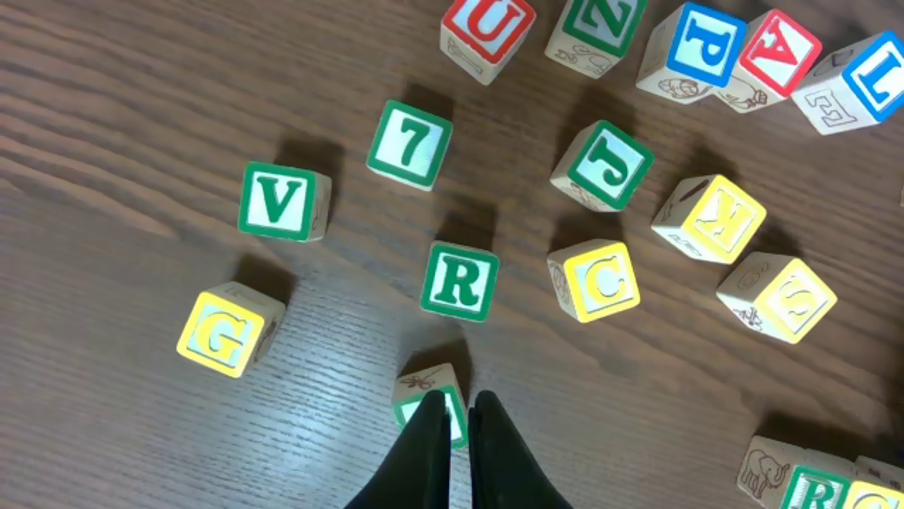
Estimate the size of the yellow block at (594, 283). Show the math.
Physical size: about 3.0 cm
Endpoints: (569, 290), (633, 273)
Size in pixels = sqrt((633 - 569)^2 + (290 - 273)^2) = 66 px
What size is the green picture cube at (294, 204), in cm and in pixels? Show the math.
Physical size: about 3.5 cm
Endpoints: (242, 196), (327, 210)
Size in pixels = sqrt((327 - 242)^2 + (210 - 196)^2) = 86 px
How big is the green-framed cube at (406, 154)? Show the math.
Physical size: about 3.0 cm
Endpoints: (398, 180), (421, 112)
Size in pixels = sqrt((421 - 398)^2 + (180 - 112)^2) = 72 px
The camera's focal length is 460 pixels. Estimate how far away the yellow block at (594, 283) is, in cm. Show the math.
Depth = focal length * physical size / size in pixels = 460 * 3.0 / 66 = 20.9 cm
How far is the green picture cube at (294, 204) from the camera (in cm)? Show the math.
Depth = focal length * physical size / size in pixels = 460 * 3.5 / 86 = 18.7 cm
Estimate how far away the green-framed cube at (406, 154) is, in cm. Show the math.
Depth = focal length * physical size / size in pixels = 460 * 3.0 / 72 = 19.2 cm
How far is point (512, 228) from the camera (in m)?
0.229
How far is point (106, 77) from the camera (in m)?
0.213
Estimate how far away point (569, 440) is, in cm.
24.0
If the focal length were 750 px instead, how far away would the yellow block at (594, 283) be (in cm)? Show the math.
Depth = focal length * physical size / size in pixels = 750 * 3.0 / 66 = 34.1 cm
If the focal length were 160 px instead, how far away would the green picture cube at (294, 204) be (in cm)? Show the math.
Depth = focal length * physical size / size in pixels = 160 * 3.5 / 86 = 6.5 cm
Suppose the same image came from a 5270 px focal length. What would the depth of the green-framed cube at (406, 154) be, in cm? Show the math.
Depth = focal length * physical size / size in pixels = 5270 * 3.0 / 72 = 219.6 cm
